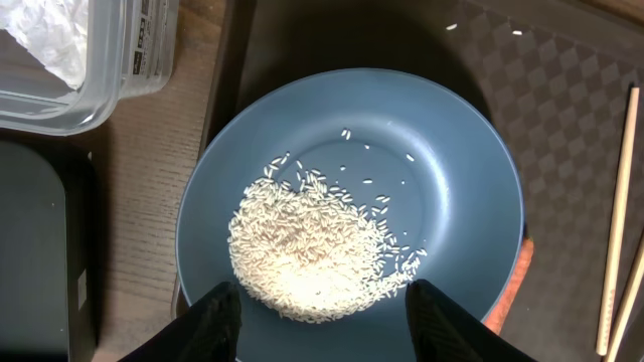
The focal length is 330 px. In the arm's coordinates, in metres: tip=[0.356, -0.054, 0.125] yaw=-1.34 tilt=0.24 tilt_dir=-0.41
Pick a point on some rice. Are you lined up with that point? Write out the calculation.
Rice: pixel (307, 245)
Spot straight below the gripper: (295, 183)
Offset right in the image ≈ 0.007 m
Offset up in the image ≈ -0.045 m
Image right, in the arm's axes = (cos(yaw), sin(yaw)) = (cos(-1.34), sin(-1.34)) = (0.229, -0.973)
Image up, in the arm's axes = (-sin(yaw), cos(yaw)) = (0.973, 0.229)
Move = offset right · image right + offset up · image up = 0.007 · (0.229, -0.973) + (-0.045) · (0.973, 0.229) = (-0.042, -0.017) m
New position = tip + move = (0.356, -0.054) + (-0.042, -0.017) = (0.314, -0.071) m
Length of the move = √((-0.042)² + (-0.017)²) = 0.045 m
Lined up (within 0.02 m)? 0.045 ≥ 0.02, so no
